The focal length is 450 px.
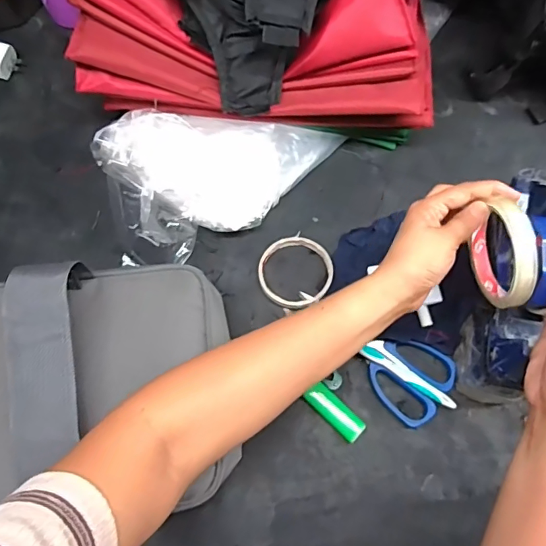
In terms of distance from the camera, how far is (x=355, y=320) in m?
0.347

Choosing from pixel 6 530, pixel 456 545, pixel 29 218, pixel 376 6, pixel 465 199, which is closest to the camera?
pixel 6 530

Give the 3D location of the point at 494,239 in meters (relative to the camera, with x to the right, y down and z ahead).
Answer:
(0.195, -0.030, 0.400)

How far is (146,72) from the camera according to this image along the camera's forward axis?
48.6 cm

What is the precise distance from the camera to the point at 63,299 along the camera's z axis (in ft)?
1.229

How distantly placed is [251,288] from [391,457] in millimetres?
224

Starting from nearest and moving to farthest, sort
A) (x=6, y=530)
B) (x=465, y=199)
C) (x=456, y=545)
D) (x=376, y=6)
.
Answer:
(x=6, y=530) < (x=465, y=199) < (x=456, y=545) < (x=376, y=6)

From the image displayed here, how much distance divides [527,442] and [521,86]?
0.479m

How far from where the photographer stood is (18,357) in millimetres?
368

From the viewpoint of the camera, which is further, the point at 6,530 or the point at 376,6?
the point at 376,6

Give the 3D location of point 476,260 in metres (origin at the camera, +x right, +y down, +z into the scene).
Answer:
(0.184, -0.011, 0.412)

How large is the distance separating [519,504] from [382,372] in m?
0.171

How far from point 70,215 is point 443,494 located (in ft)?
1.650

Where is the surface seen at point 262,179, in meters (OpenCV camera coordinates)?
(-0.012, -0.106, 0.515)

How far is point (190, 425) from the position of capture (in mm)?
303

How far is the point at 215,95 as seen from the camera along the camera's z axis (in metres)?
0.506

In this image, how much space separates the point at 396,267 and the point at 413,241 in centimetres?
2.8

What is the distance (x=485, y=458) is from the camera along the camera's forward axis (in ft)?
1.468

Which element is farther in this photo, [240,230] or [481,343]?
[240,230]

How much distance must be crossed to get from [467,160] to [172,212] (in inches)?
14.52

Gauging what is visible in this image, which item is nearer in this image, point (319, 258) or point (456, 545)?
point (456, 545)

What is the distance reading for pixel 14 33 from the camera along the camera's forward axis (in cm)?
63.4

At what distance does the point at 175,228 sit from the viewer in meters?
0.503
